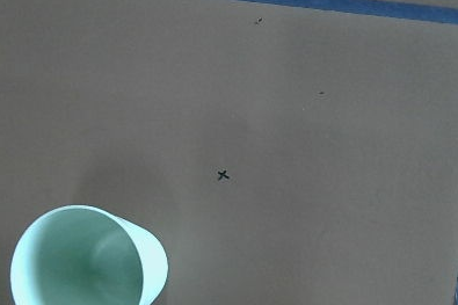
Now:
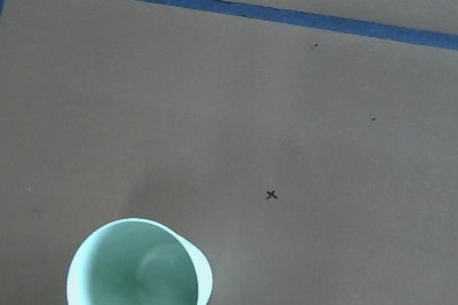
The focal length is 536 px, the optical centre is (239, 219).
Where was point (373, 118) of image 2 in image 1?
[321, 92]
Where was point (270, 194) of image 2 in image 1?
[222, 174]
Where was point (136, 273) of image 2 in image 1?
[90, 261]
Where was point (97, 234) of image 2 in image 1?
[40, 223]
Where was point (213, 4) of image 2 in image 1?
out of view
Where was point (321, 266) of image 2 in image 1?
[276, 244]
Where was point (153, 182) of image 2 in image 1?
[103, 169]
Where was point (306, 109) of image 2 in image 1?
[254, 86]
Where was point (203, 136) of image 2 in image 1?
[151, 119]
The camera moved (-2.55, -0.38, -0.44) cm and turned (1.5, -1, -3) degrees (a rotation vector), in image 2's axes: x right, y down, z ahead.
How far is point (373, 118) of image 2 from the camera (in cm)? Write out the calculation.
Same point in image 1: (321, 92)
Lens distortion: small
Corrected for the turn = (321, 92) rotated by (-1.5, 1, 3) degrees = (336, 111)
Parallax in x = 336 − 373 = -37 px
Pixels from centre = 336 − 239 = 97 px
Depth = (focal length × move right − pixels from centre × move ahead) ÷ parallax = (536 × (-2.55) − 97 × (-0.44)) ÷ (-37) = (-1366.8 − (-42.68)) ÷ (-37) = -1324.12 ÷ (-37) = 35.8 cm
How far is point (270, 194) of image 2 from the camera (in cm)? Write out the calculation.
Same point in image 1: (222, 174)
Lens distortion: small
Corrected for the turn = (222, 174) rotated by (-1.5, 1, 3) degrees = (233, 188)
Parallax in x = 233 − 270 = -37 px
Pixels from centre = 233 − 239 = -6 px
Depth = (focal length × move right − pixels from centre × move ahead) ÷ parallax = (536 × (-2.55) − (-6) × (-0.44)) ÷ (-37) = (-1366.8 − 2.64) ÷ (-37) = -1369.44 ÷ (-37) = 37.0 cm
